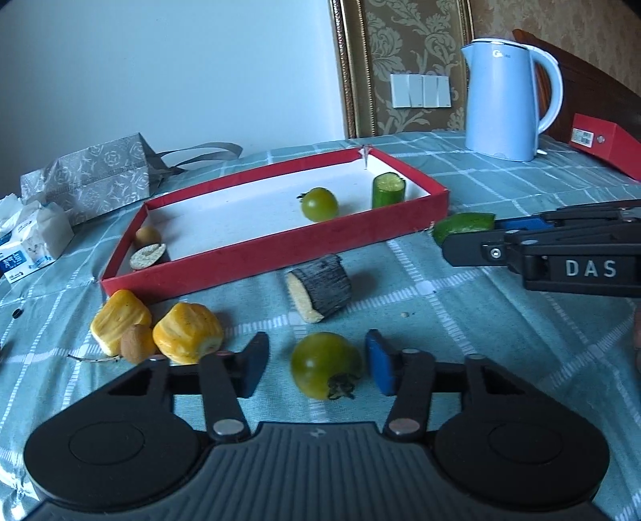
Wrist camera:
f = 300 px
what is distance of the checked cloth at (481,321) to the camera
approximately 16.8cm
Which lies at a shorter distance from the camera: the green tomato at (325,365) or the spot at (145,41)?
the green tomato at (325,365)
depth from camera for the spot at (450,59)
approximately 59.5cm
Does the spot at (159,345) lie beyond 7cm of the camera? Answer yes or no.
yes
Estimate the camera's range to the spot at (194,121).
approximately 64.7cm
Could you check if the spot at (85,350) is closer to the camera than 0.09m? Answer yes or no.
no
